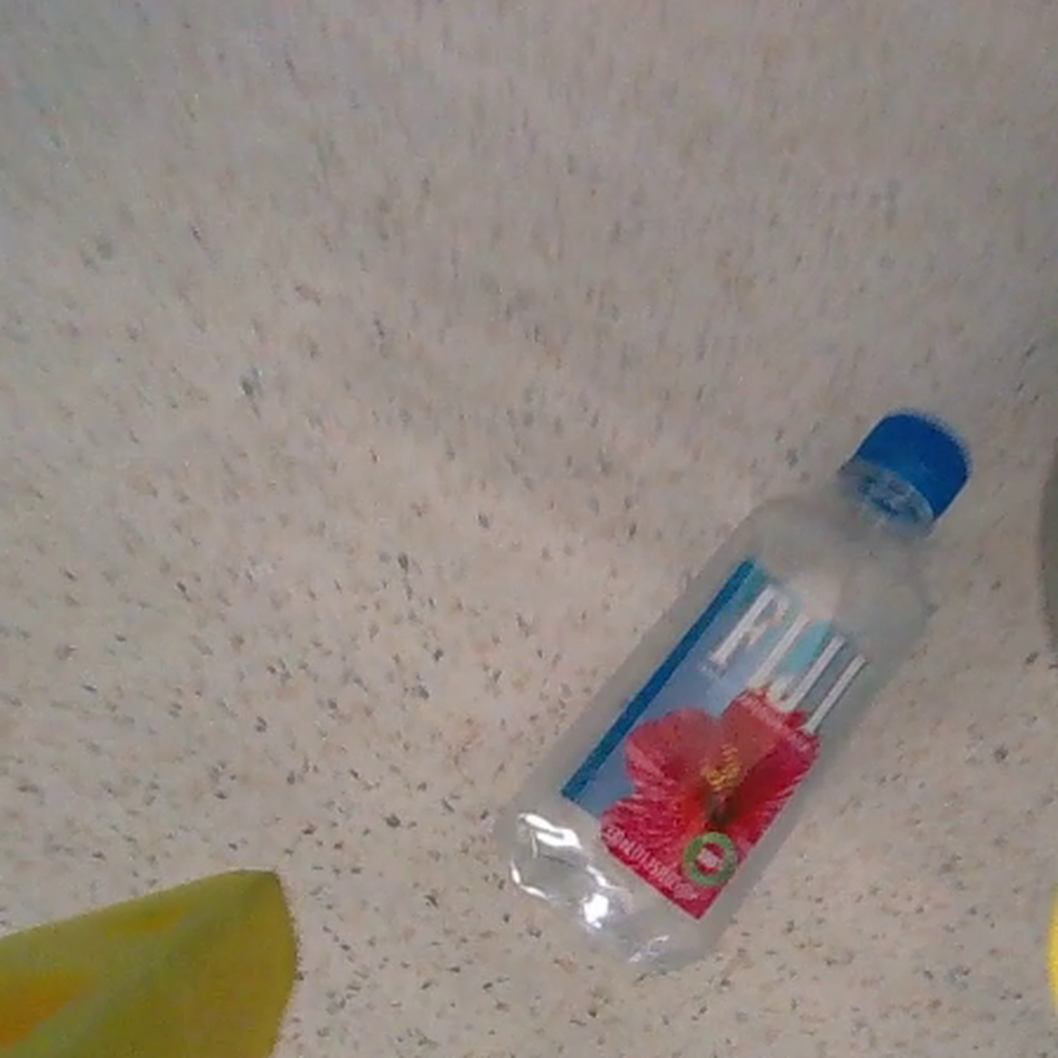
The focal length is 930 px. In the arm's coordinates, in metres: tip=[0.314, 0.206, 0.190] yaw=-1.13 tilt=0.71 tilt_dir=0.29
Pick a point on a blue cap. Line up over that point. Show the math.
Blue cap: pixel (917, 453)
Where the gripper would land: (600, 851)
Error right in the image ≈ 0.088 m
Error up in the image ≈ 0.105 m
Image right, in the arm's axes = (cos(yaw), sin(yaw)) = (cos(-1.13), sin(-1.13)) = (0.427, -0.904)
Image up, in the arm's axes = (-sin(yaw), cos(yaw)) = (0.904, 0.427)
Move = error right * image right + error up * image up = 0.088 * (0.427, -0.904) + 0.105 * (0.904, 0.427) = (0.132, -0.035) m
Target = tip + move = (0.314, 0.206) + (0.132, -0.035) = (0.446, 0.171) m
Distance to move = sqrt(0.132^2 + (-0.035)^2) = 0.137 m
Already lined up (within 0.02 m)? 0.137 >= 0.02, so no
